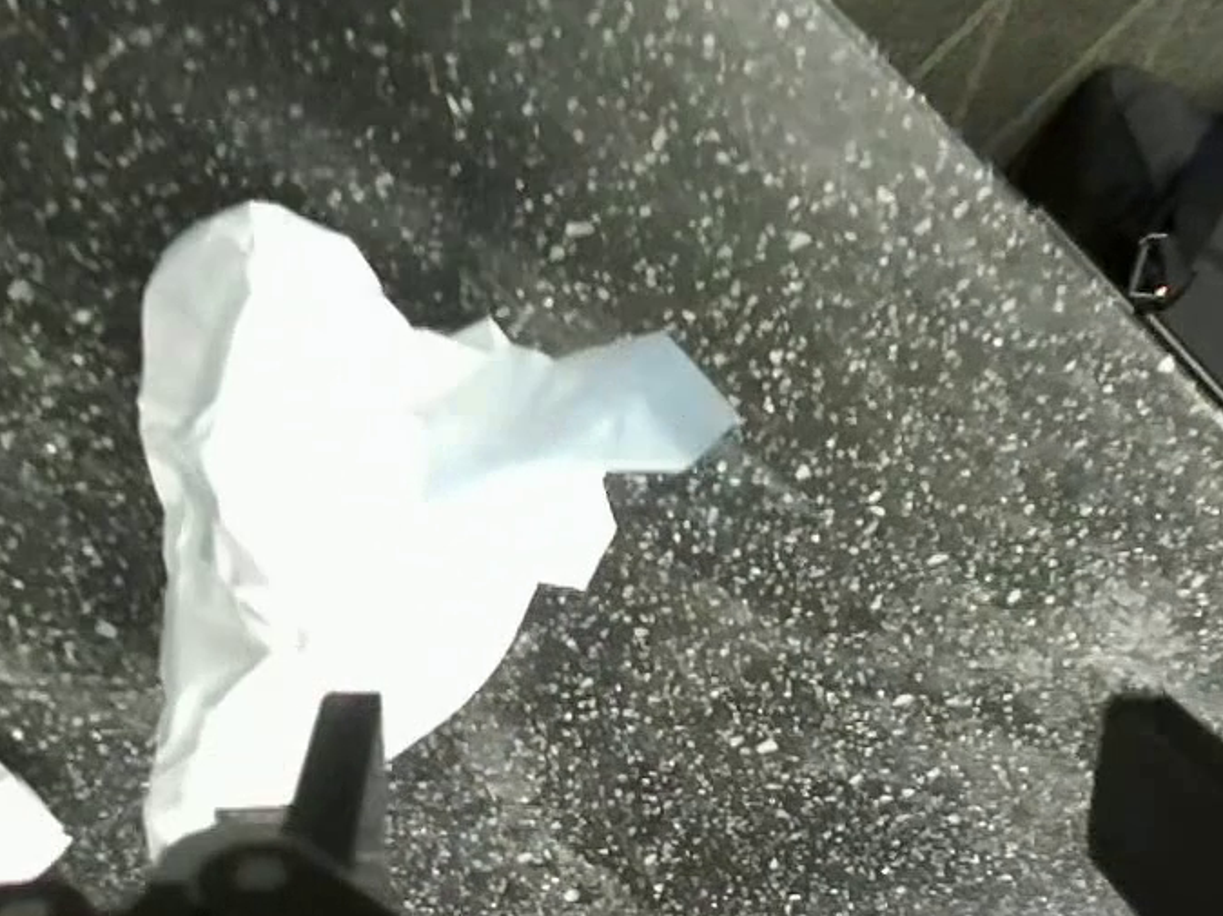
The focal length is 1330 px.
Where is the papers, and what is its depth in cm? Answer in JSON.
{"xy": [342, 517], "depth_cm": 23.1}
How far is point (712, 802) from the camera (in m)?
0.37
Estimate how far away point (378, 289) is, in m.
0.23
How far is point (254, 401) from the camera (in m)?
0.21
